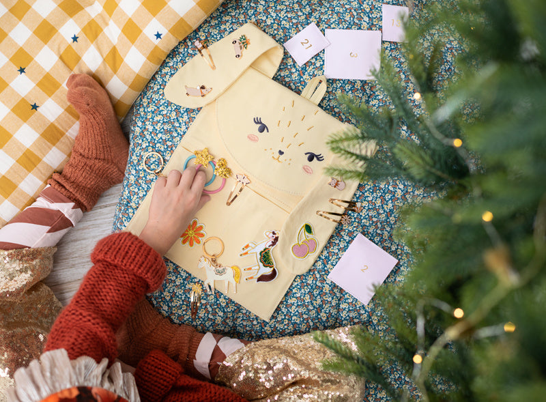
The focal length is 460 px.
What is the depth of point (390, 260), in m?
0.663
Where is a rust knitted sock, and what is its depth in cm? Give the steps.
Position in the image: (91, 146)
Edge pixels: (87, 210), (94, 80)
Apparent size = sqrt((94 - 87)^2 + (210 - 80)^2) = 130 px
Real size: about 19.5 cm
Distance = focal length * real size / apparent size = 460 * 19.5 / 130 = 69.0 cm
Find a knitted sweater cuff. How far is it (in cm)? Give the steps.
Position in the image: (132, 257)
Edge pixels: (99, 241), (164, 274)
Apparent size = sqrt((164 - 99)^2 + (274 - 241)^2) = 73 px
Real size: about 9.2 cm
Distance = focal length * real size / apparent size = 460 * 9.2 / 73 = 58.0 cm
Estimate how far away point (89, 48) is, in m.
0.683
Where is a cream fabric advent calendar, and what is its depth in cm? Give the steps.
Position in the image: (257, 168)
Edge pixels: (243, 25), (267, 318)
Apparent size = sqrt((267 - 243)^2 + (318 - 25)^2) = 294 px
Real size: about 42.7 cm
Distance = focal length * real size / apparent size = 460 * 42.7 / 294 = 66.8 cm
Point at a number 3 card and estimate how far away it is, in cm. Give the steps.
Position in the image: (352, 54)
Edge pixels: (324, 62), (380, 45)
Apparent size = sqrt((380 - 324)^2 + (62 - 45)^2) = 59 px
Real size: about 8.6 cm
Distance = focal length * real size / apparent size = 460 * 8.6 / 59 = 67.1 cm
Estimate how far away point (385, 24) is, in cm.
68.2
